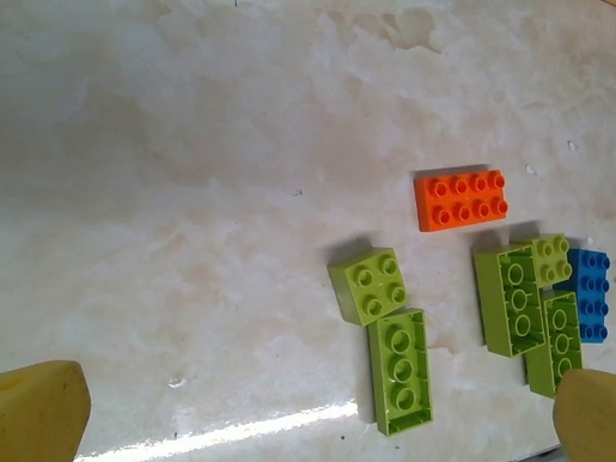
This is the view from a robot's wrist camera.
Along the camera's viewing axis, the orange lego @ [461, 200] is 11.1 inches out.
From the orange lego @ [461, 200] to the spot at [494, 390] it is 5.0 inches.
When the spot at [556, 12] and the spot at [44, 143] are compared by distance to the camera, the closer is the spot at [44, 143].
